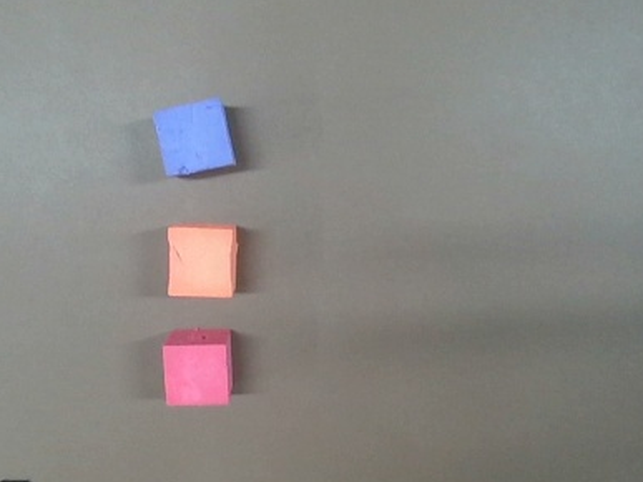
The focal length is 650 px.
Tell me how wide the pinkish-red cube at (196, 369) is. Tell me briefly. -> The width of the pinkish-red cube at (196, 369) is 2.6 inches.
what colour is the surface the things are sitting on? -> a dull grey
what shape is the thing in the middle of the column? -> it's shaped like a cube.
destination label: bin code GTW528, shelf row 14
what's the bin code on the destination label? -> GTW528
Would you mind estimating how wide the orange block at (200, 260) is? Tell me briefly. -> The breadth of the orange block at (200, 260) is about 2.5 inches.
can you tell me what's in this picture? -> three blocks, one blue, one orange and one pink, are lined up in a column on a plain grey surface.
